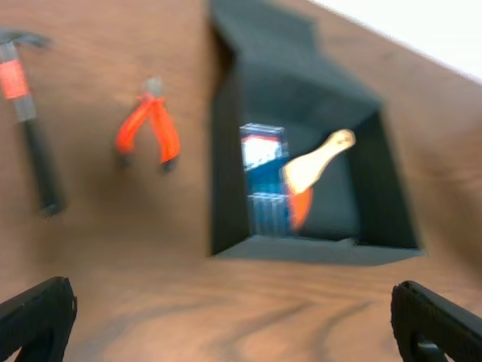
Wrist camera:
Input: Seen through the front of a slide of this image, which side holds the hammer at <3, 38>, right or left?
Output: Left.
Input: Which half, bottom or top, does the black handle at <52, 206> occupy after the frame is given a three-quarter turn clockwise?
Output: Bottom.
Input: Compared with the left side of the image, does the right side show less or more of the hammer at <3, 38>?
Output: Less.
